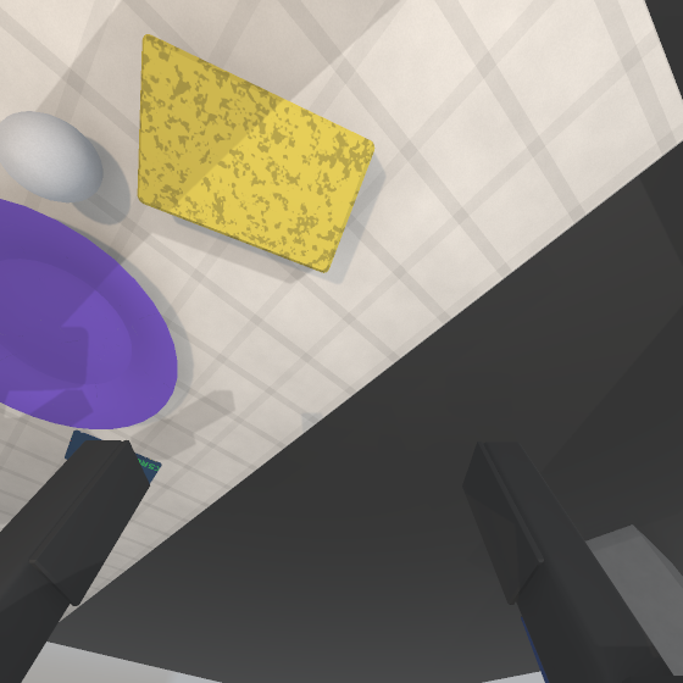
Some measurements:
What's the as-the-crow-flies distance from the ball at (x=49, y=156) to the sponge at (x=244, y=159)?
Around 89 mm.
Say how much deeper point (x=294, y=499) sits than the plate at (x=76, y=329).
About 1304 mm further away.
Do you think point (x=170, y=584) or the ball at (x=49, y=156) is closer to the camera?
The ball at (x=49, y=156), it seems.
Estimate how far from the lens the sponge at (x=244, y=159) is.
147 mm from the camera.
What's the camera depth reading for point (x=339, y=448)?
I'd say 1319 mm.
